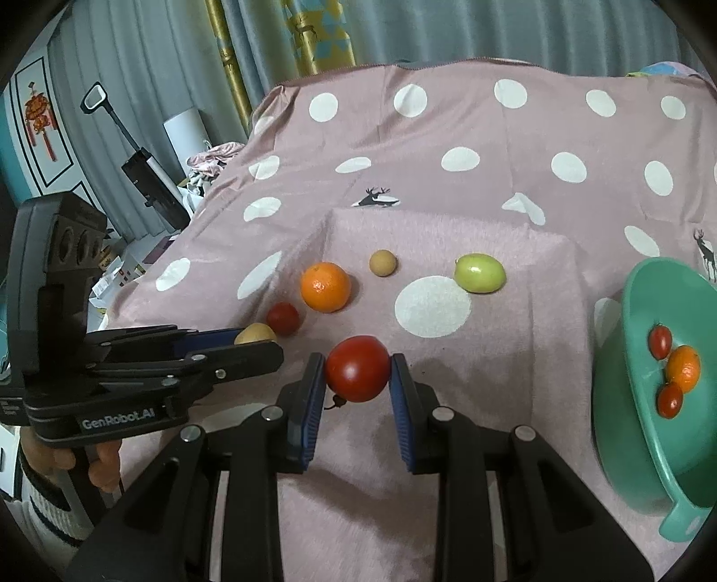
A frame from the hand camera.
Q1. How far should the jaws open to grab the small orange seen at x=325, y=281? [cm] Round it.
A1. 4 cm.

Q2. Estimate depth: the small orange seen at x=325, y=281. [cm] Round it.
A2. 24 cm.

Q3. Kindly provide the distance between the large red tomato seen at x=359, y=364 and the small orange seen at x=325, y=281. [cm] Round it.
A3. 14 cm.

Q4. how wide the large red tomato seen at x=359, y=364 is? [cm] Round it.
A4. 3 cm.

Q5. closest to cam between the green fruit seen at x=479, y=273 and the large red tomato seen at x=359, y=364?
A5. The large red tomato.

